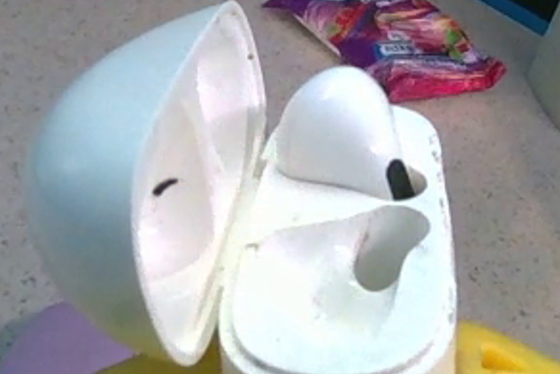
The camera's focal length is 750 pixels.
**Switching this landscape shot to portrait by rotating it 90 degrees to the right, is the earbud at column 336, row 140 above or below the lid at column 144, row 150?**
Below.

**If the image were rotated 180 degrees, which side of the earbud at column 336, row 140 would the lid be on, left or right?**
Right.

